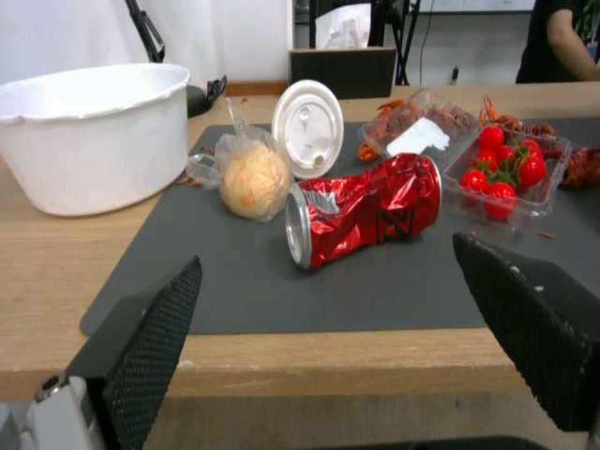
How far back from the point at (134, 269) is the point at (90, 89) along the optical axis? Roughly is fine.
17 cm.
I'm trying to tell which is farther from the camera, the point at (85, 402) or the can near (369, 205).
The can near (369, 205).
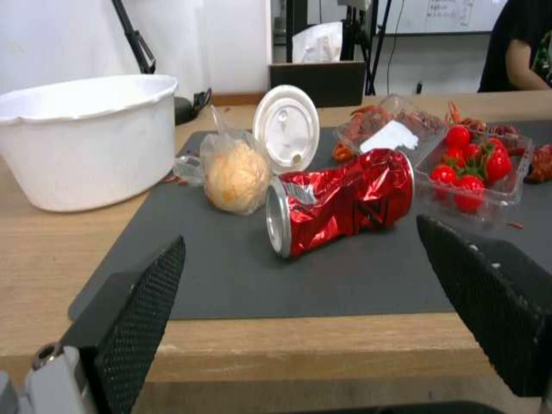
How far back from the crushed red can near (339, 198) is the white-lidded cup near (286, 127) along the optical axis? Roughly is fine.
10 cm.
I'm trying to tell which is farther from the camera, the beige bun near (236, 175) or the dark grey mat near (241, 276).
The beige bun.
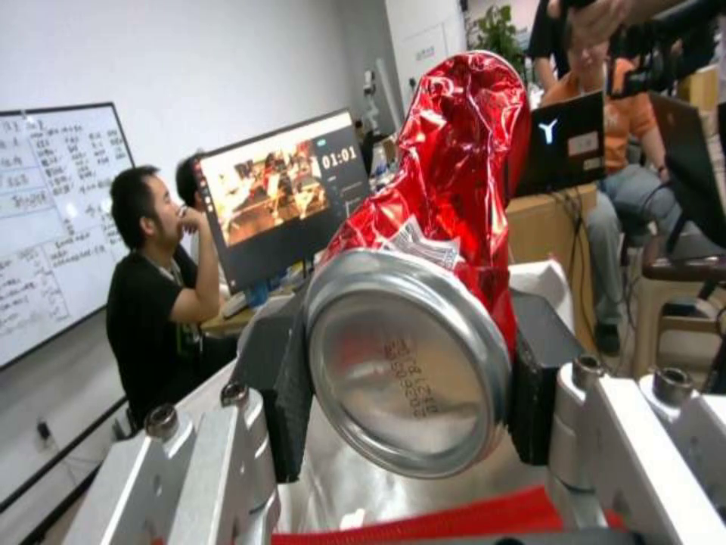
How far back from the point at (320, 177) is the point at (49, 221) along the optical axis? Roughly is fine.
64 cm.
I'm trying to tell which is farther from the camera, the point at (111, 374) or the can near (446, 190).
The point at (111, 374).
